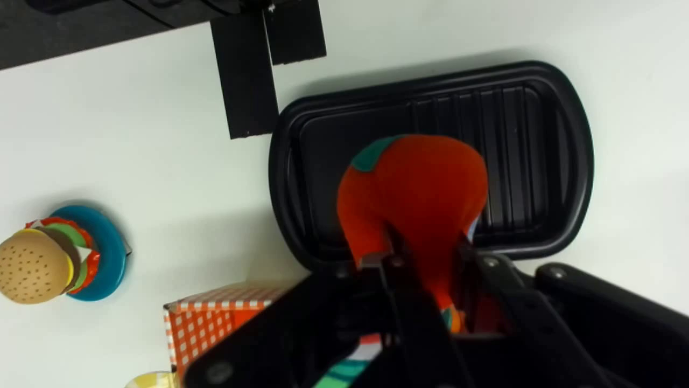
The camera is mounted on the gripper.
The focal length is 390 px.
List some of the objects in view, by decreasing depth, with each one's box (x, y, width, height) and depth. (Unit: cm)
blue round plate: [51, 205, 75, 96]; 39.1 cm
toy hamburger: [0, 206, 126, 98]; 37.1 cm
yellow round object: [0, 229, 74, 75]; 34.2 cm
black tray: [269, 62, 325, 209]; 32.8 cm
red checkered box: [164, 282, 130, 105]; 31.4 cm

